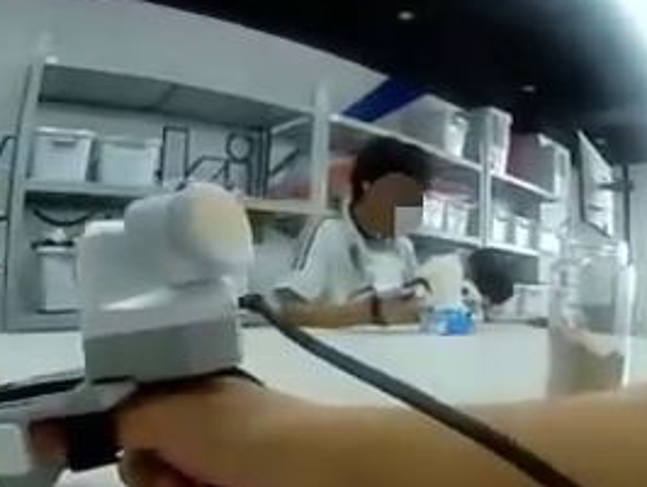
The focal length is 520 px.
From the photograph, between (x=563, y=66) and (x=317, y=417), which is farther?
(x=563, y=66)

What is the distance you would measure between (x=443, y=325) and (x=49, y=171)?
6.263 ft

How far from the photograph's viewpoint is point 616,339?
391mm

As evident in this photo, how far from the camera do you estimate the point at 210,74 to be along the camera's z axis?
3187 millimetres

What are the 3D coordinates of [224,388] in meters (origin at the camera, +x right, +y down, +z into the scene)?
(-0.040, 0.056, 0.195)

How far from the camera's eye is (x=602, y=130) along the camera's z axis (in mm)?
4866

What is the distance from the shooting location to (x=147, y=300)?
0.187 metres

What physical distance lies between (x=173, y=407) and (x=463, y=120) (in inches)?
179.42

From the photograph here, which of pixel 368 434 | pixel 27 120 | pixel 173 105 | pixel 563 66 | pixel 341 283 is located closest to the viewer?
pixel 368 434

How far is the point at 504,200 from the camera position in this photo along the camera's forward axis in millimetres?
4712

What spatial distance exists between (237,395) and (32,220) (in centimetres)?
281.7

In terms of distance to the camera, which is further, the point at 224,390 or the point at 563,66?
the point at 563,66

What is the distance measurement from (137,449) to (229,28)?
347.2 centimetres

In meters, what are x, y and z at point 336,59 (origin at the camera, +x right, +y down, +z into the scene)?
(0.090, -1.449, 3.862)

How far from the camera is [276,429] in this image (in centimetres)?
18.3

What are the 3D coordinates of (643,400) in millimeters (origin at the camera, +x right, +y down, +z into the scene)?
(126, 57, 167)

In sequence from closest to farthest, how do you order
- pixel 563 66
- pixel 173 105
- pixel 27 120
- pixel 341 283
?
pixel 341 283 < pixel 27 120 < pixel 173 105 < pixel 563 66

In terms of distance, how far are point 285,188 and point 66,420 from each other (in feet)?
10.600

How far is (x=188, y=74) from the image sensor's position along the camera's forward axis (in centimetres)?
308.7

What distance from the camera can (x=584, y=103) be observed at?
464.9cm

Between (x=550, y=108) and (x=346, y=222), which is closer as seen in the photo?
(x=346, y=222)

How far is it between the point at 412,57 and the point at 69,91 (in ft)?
8.880

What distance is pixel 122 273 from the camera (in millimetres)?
186
